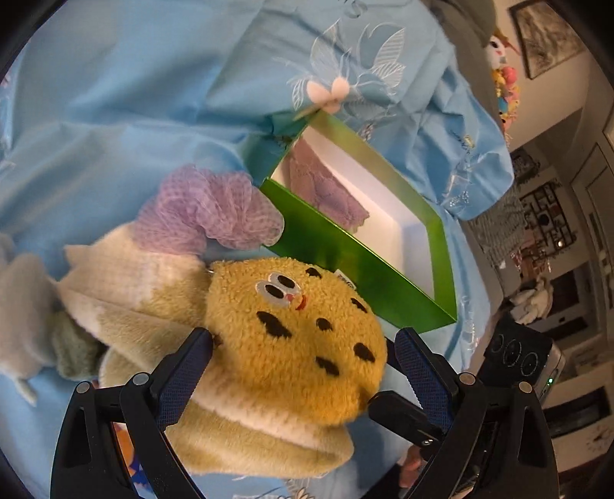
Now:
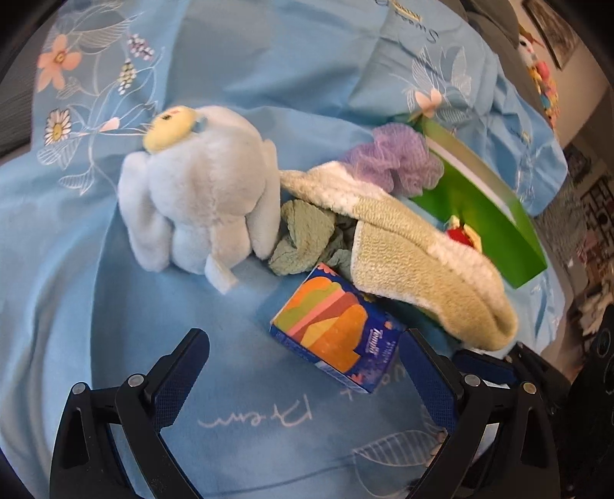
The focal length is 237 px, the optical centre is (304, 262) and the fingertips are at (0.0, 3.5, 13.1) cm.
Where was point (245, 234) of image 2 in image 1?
[28, 357]
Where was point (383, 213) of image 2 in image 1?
[124, 343]
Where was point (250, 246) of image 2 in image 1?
[37, 363]
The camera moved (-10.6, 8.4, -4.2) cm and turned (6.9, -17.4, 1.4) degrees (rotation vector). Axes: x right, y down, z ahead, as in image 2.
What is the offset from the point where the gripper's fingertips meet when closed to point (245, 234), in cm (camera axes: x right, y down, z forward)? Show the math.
Same point in image 1: (28, 357)
Lens distortion: too large to triangulate
Depth by eye ≈ 13.5 cm
Right of the camera = (x - centre x) · depth / focal length = (245 - 304) · 13.5 / 237 = -3.4 cm
Down from the camera = (y - centre y) · depth / focal length = (234 - 262) · 13.5 / 237 = -1.6 cm
Offset = (right, down, depth) - fingertips = (-3.4, -1.6, 13.5) - (0.0, 3.5, 13.1) = (-3.4, -5.1, 0.4) cm
Between the fingers? no
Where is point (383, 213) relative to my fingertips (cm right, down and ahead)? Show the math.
Same point in image 1: (124, 343)
Lens distortion: too large to triangulate
Depth by eye ≈ 14.3 cm
Right of the camera ≈ 5.0 cm
Down from the camera ≈ -3.1 cm
Offset = (right, down, depth) - fingertips = (5.0, -3.1, 14.3) - (0.0, 3.5, 13.1) = (5.0, -6.6, 1.2) cm
Between the fingers? no
